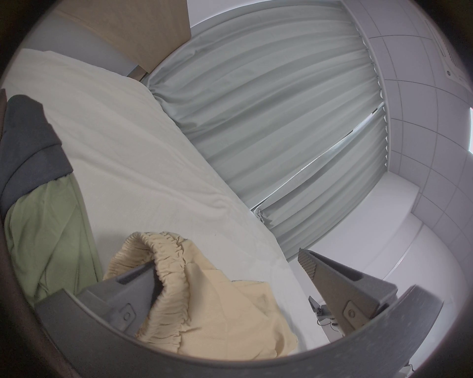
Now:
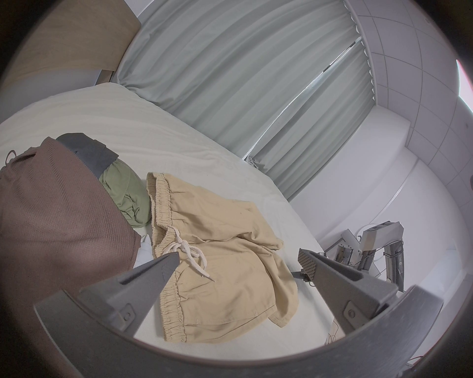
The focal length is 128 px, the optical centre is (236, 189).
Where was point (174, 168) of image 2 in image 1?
[168, 218]
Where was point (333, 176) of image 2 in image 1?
[338, 242]
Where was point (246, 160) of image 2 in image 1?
[254, 212]
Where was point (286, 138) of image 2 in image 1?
[300, 197]
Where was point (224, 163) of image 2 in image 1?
[234, 214]
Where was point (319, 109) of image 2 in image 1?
[338, 172]
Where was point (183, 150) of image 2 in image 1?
[191, 189]
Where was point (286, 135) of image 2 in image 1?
[301, 194]
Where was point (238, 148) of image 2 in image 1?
[250, 196]
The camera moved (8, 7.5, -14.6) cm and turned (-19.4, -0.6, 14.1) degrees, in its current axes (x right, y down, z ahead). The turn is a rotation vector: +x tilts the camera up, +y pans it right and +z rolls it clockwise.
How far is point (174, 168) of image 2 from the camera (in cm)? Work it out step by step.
Match in image 1: (168, 218)
Lens distortion: too large to triangulate
Estimated depth ≈ 38.4 cm
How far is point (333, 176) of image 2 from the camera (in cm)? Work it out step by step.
Match in image 1: (338, 242)
Lens distortion: too large to triangulate
Estimated depth ≈ 187.6 cm
